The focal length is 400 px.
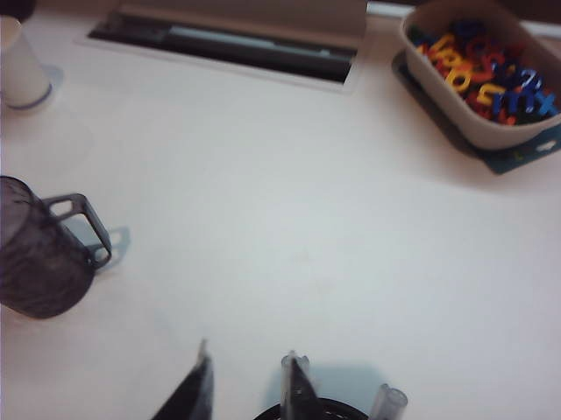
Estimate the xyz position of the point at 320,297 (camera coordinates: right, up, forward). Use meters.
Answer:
(0.028, -0.072, 0.325)

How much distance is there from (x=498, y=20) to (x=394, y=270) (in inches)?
11.35

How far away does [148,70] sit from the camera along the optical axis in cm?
50.8

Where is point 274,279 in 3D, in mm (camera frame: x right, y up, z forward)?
(-9, -60, 336)

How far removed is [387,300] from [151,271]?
0.202 metres

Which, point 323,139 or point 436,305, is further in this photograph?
point 323,139

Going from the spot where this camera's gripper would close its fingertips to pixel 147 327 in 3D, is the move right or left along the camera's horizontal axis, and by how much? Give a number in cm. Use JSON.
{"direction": "left", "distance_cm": 10.2}

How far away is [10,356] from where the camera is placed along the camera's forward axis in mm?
318

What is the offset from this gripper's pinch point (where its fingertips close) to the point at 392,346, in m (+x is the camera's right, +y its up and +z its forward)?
(0.089, -0.066, 0.204)

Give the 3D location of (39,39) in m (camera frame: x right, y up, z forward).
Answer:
(-0.351, 0.241, 0.568)

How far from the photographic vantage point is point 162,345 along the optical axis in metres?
0.314

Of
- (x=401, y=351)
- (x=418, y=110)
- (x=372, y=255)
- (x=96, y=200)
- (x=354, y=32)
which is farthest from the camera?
(x=354, y=32)

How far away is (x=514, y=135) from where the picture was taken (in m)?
0.341

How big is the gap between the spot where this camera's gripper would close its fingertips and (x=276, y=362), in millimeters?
219

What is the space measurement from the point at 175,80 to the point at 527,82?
382 mm

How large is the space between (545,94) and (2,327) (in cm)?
51.7

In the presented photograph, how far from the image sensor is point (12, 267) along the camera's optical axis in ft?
0.887

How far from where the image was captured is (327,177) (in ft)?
1.286

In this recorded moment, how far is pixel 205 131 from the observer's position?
1.441ft

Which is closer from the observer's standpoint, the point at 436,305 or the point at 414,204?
the point at 436,305

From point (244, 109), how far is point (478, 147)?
0.818 feet

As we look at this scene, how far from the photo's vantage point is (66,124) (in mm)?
463

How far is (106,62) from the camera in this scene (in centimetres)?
52.4

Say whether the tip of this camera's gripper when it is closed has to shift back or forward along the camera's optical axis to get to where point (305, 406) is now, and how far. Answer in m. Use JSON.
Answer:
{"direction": "back", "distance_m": 0.017}

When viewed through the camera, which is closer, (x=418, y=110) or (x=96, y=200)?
(x=96, y=200)

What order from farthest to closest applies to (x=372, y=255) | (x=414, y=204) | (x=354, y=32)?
1. (x=354, y=32)
2. (x=414, y=204)
3. (x=372, y=255)

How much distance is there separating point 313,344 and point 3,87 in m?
0.428
